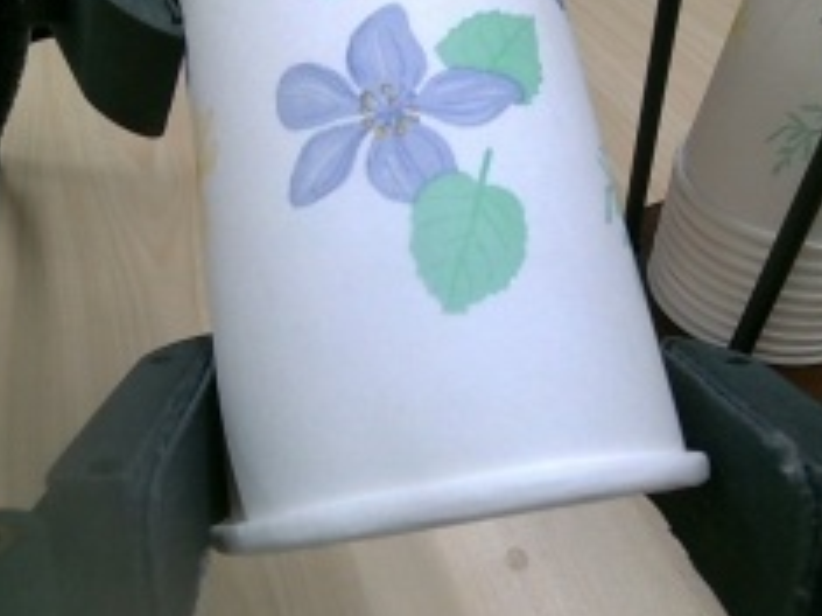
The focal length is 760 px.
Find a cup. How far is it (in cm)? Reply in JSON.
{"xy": [424, 239], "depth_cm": 6.4}
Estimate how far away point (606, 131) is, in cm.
35.2
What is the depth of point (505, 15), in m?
0.07
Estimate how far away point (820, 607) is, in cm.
6.7
